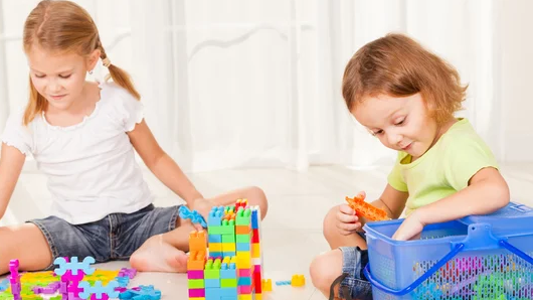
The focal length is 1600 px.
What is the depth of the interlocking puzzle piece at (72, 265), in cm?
245.9
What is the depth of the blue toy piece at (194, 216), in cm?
263.0
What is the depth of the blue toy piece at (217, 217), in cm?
246.2
